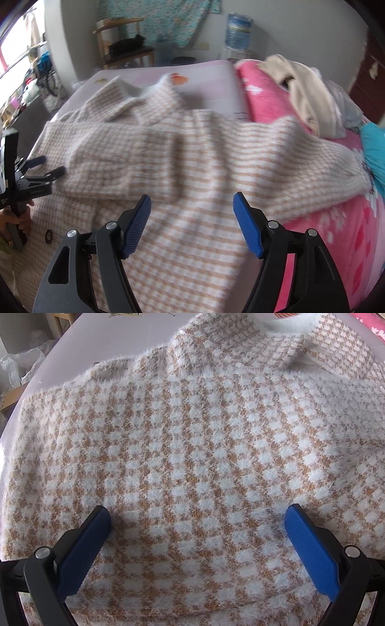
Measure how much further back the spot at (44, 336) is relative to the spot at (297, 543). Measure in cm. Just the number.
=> 88.1
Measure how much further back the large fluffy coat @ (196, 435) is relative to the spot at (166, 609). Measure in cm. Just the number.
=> 4.7
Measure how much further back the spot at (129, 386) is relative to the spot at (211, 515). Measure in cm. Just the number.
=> 3.4
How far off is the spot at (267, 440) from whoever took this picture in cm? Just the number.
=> 12.6
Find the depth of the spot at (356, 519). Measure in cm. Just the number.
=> 9.7
